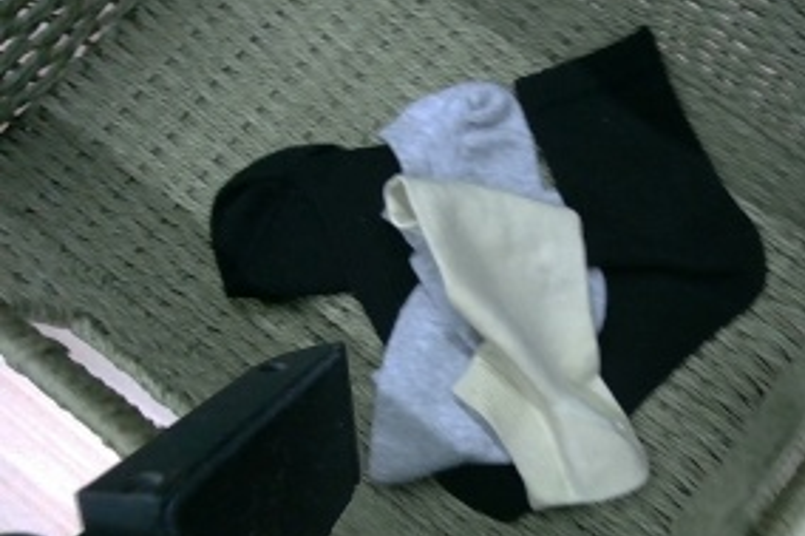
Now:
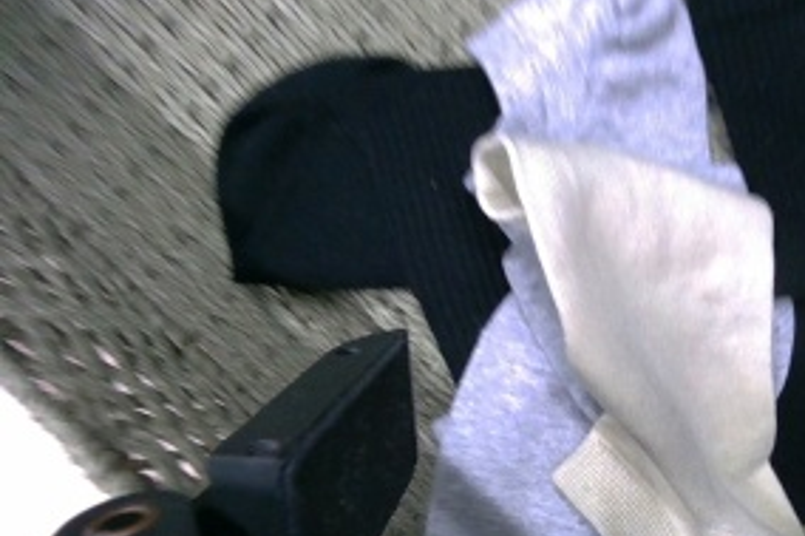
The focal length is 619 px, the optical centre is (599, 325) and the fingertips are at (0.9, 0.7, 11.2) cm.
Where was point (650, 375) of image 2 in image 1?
[509, 318]
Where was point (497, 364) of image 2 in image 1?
[411, 324]
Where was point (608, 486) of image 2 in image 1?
[488, 389]
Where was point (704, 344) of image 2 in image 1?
[542, 298]
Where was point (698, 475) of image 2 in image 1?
[548, 379]
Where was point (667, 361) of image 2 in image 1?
[519, 309]
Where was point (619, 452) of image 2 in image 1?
[493, 367]
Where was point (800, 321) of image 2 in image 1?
[608, 282]
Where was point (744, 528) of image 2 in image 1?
[581, 410]
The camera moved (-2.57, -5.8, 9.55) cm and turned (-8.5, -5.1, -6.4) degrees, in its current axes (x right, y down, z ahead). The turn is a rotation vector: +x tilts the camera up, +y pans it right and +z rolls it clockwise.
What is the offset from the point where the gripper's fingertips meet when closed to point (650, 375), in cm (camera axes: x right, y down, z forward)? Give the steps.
In image 1: (509, 318)
Lens distortion: small
With the camera's turn undone = (509, 318) rotated by (8.5, 5.1, 6.4) degrees = (570, 219)
Disparity in y = 219 - 375 = -156 px
Pixels from centre = 219 - 325 = -106 px
Depth = (focal length * move down - pixels from centre * move ahead) / disparity = (619 * (-5.8) - (-106) * 9.55) / (-156) = (-3590.2 - (-1012.3)) / (-156) = -2577.9 / (-156) = 16.5 cm
Right of the camera = (x - centre x) * depth / focal length = (650 - 599) * 16.5 / 619 = 1.4 cm
Down from the camera = (y - centre y) * depth / focal length = (375 - 325) * 16.5 / 619 = 1.3 cm
From the fingertips = (right, down, depth) - fingertips = (1.4, 1.3, 16.5) - (0.9, 0.7, 11.2) = (0.5, 0.6, 5.3) cm
If I closed now, would that point be between the fingertips? no
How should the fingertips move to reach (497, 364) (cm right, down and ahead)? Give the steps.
In image 1: (411, 324)
Lens distortion: small
With the camera's turn undone = (411, 324) rotated by (8.5, 5.1, 6.4) degrees = (474, 215)
Disparity in y = 215 - 364 = -149 px
Pixels from centre = 215 - 325 = -110 px
Depth = (focal length * move down - pixels from centre * move ahead) / disparity = (619 * (-5.8) - (-110) * 9.55) / (-149) = (-3590.2 - (-1050.5)) / (-149) = -2539.7 / (-149) = 17.0 cm
Right of the camera = (x - centre x) * depth / focal length = (497 - 599) * 17.0 / 619 = -2.8 cm
Down from the camera = (y - centre y) * depth / focal length = (364 - 325) * 17.0 / 619 = 1.1 cm
From the fingertips = (right, down, depth) - fingertips = (-2.8, 1.1, 17.0) - (0.9, 0.7, 11.2) = (-3.7, 0.4, 5.8) cm
If I closed now, would that point be between the fingertips? no
